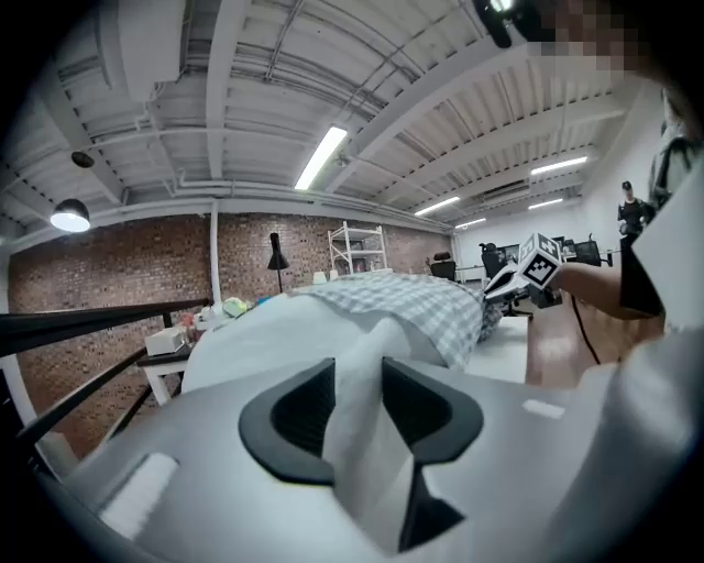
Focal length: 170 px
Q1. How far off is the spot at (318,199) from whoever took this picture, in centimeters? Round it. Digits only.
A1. 301

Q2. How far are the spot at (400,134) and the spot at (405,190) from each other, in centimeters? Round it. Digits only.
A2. 140

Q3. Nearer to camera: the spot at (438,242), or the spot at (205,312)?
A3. spot at (205,312)

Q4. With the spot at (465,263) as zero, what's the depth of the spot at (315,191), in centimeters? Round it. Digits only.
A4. -257

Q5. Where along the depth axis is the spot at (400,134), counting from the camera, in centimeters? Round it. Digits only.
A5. 204

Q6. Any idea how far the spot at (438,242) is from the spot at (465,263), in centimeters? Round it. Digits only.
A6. 135

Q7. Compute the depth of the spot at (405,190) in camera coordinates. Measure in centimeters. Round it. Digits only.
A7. 336

